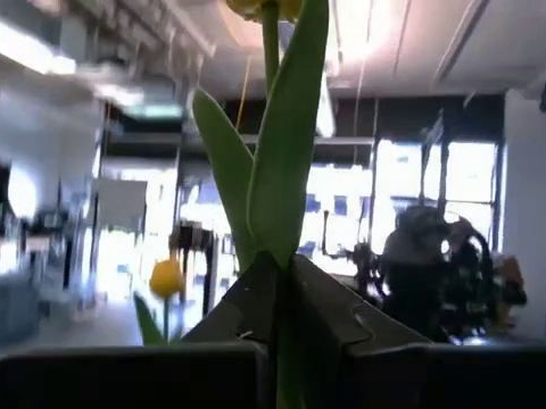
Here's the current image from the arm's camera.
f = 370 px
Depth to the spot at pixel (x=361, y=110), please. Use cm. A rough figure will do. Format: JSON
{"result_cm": 489}
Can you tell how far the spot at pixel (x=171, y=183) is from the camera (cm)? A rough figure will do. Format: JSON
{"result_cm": 477}
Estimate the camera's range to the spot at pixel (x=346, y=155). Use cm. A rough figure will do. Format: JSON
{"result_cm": 470}
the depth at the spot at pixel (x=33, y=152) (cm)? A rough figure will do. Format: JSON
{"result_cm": 392}
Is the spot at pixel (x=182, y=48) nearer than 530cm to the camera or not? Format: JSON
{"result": true}
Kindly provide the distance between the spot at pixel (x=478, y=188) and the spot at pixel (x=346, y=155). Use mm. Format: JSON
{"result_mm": 1683}
